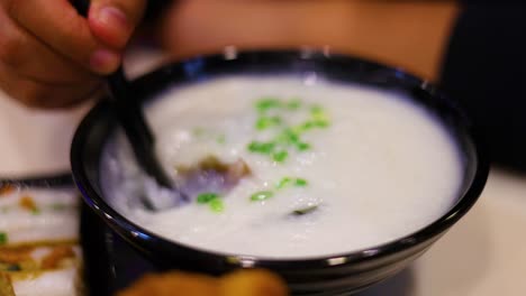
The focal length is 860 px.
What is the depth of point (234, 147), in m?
0.40
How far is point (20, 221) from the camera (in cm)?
38.4
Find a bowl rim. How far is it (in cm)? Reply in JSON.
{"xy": [272, 260], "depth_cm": 30.0}
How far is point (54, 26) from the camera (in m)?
0.37
